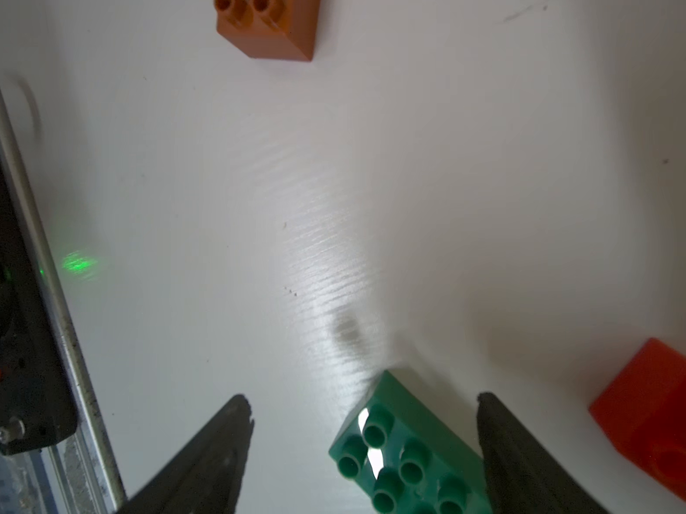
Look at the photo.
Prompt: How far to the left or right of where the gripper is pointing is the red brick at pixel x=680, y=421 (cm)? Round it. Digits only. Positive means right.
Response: +9

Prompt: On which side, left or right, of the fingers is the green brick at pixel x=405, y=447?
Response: right

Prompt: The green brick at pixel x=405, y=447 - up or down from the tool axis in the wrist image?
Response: down

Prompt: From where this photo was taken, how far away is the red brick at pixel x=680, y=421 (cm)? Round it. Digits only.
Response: 8

